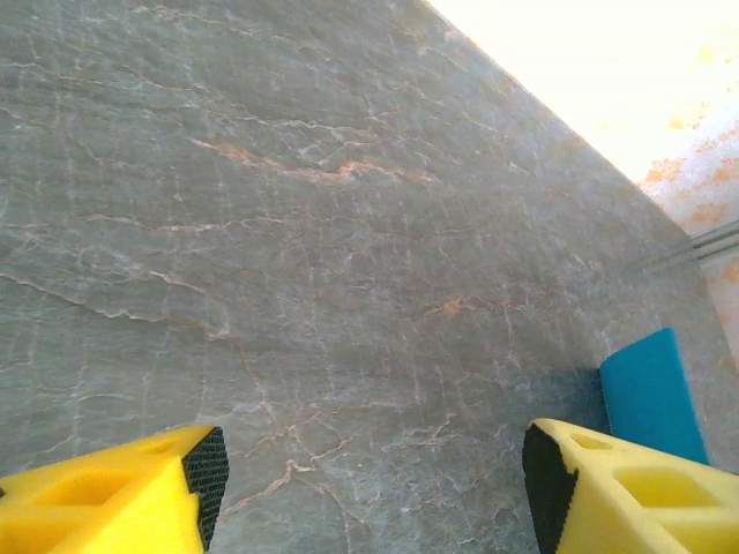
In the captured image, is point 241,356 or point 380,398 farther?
point 380,398

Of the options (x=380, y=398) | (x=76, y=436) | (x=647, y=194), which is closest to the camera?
(x=76, y=436)

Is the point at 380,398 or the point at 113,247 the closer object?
the point at 113,247

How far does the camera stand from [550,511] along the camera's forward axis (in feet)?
0.259

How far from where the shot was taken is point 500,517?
10.26 inches

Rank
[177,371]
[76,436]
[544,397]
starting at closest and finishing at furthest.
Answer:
1. [76,436]
2. [177,371]
3. [544,397]

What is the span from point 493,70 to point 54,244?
480 millimetres

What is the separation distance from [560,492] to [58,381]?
166 mm

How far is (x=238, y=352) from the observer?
205 mm

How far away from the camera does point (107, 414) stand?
0.544ft

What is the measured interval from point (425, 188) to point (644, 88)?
1.313 feet

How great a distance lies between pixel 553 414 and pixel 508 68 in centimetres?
40.7

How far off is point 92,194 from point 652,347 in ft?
1.211

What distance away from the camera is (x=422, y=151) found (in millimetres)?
358

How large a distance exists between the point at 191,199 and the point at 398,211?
0.465 ft

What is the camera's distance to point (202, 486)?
85mm

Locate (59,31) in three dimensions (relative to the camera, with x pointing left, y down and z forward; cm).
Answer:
(14.4, -11.6, 21.3)

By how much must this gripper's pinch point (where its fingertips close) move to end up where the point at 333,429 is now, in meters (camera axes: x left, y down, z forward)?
(0.016, 0.038, 0.125)

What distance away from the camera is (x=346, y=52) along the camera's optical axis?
34.8 centimetres

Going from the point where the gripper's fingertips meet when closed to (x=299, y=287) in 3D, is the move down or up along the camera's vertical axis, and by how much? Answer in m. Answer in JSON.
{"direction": "up", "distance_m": 0.030}

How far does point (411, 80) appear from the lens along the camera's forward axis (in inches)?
15.41

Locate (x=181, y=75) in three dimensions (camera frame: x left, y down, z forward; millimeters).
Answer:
(99, -110, 246)

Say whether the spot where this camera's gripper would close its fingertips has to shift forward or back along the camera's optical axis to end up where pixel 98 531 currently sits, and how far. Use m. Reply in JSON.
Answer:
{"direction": "back", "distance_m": 0.036}

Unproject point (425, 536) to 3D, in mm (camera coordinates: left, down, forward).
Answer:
(-31, 129, 226)

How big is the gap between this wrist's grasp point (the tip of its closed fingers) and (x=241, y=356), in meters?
0.125

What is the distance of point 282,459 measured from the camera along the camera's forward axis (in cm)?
19.8

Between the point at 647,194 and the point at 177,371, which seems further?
the point at 647,194
